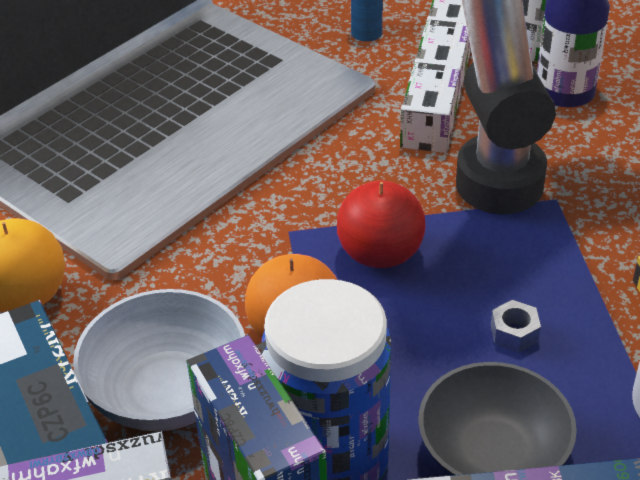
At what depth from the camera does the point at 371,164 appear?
99.0 cm

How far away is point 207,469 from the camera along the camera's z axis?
0.666 m

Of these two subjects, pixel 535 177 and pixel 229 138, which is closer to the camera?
pixel 535 177

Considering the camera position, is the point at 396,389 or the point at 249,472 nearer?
the point at 249,472

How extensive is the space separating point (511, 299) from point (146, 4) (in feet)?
1.588

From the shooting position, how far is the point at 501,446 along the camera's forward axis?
76.2 cm

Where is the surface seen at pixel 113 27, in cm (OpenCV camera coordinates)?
(-19.6, -20.2, 109.1)

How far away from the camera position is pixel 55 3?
1.048 metres

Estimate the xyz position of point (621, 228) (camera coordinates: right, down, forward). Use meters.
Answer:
(0.243, -0.009, 0.922)

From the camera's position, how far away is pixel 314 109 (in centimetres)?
102.9

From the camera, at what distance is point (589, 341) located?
2.732 feet

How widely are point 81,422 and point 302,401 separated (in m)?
0.133

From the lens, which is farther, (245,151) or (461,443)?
(245,151)

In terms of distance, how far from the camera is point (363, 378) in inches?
25.95

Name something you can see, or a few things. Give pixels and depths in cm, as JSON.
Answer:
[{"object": "laptop", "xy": [149, 117], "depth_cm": 102.5}, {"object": "bowl", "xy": [496, 420], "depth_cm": 77.8}]

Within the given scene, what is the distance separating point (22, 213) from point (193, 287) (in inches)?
6.50

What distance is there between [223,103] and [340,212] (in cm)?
22.0

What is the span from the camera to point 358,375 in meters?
0.658
